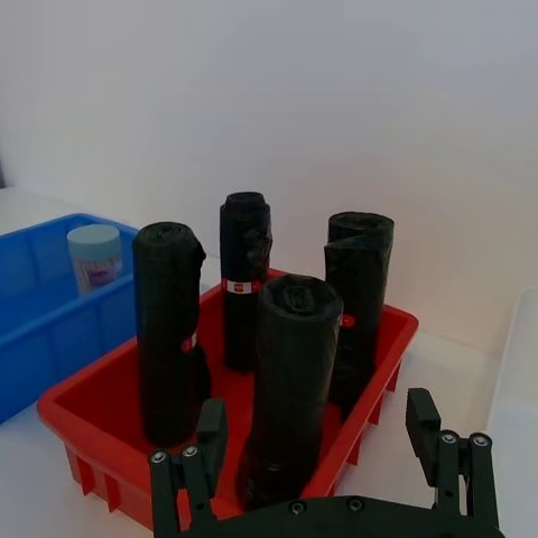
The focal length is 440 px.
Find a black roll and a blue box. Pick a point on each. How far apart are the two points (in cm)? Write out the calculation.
Black roll: pixel (175, 380), depth ≈ 29.6 cm
Blue box: pixel (25, 331), depth ≈ 32.3 cm
Gap across the image ≈ 12.3 cm
Depth gap = 32.3 - 29.6 = 2.7 cm
Total distance = √(gap across the image² + depth gap²) = √(12.3² + 2.7²) = 12.6 cm
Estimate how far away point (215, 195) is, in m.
0.569
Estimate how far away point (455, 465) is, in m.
0.131
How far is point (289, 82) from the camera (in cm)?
46.4
